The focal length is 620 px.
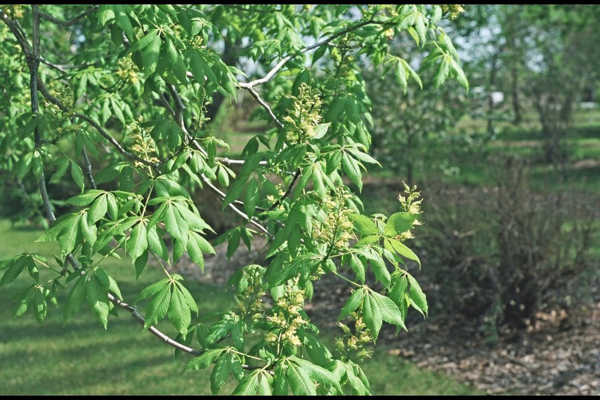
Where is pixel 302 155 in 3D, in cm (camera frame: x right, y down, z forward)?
(1, -16, 224)

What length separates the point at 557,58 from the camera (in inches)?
635

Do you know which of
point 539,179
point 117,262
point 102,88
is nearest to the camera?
point 102,88

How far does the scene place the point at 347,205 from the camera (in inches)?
117

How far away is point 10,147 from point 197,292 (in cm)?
455

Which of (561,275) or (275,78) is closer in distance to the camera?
(275,78)

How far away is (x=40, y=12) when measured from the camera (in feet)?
9.35

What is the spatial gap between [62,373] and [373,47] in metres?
4.57

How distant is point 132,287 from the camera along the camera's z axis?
9039 mm

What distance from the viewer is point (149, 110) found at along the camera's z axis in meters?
4.28

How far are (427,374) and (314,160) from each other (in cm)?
396

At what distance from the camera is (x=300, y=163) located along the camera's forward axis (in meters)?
2.28

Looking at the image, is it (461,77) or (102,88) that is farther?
(102,88)

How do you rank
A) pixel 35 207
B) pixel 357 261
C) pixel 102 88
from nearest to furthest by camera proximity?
pixel 357 261 < pixel 102 88 < pixel 35 207

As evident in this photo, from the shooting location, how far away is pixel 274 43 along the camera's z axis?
3.42 metres

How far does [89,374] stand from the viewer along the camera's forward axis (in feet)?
19.7

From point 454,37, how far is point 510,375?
28.8 feet

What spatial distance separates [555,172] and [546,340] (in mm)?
8102

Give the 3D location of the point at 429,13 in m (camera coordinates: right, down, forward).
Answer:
(0.74, -1.08, 3.57)

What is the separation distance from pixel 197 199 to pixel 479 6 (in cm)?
652

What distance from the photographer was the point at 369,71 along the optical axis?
12547 mm

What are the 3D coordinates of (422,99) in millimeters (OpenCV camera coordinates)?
(2523, -2061, 12703)

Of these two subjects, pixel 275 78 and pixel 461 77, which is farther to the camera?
pixel 275 78
